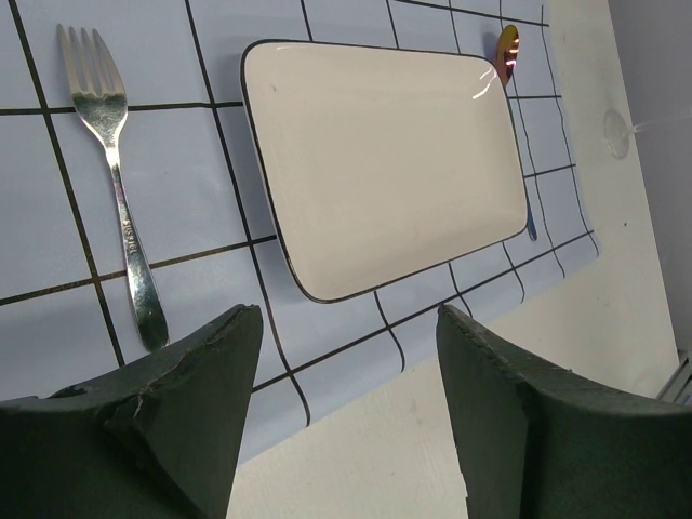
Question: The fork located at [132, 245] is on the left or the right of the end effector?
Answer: The fork located at [132, 245]? left.

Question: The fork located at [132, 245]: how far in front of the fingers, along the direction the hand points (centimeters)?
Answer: About 6 centimeters, forward only.

